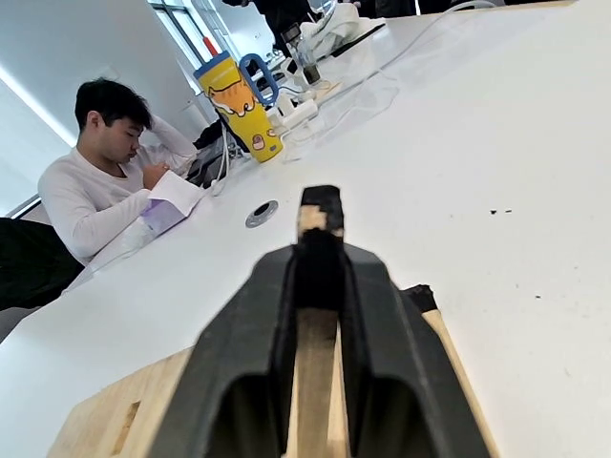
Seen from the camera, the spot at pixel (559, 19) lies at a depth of 39 centimetres.
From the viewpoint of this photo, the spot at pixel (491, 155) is 26 centimetres away.
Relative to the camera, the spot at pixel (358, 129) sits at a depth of 48 centimetres.
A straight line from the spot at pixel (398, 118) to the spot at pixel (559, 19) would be 25 centimetres long.
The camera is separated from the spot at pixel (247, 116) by 60 centimetres.
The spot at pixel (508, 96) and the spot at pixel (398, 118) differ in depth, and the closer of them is the spot at pixel (508, 96).
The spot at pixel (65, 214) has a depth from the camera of 88 centimetres.
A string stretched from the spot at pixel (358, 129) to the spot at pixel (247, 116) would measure 25 centimetres.
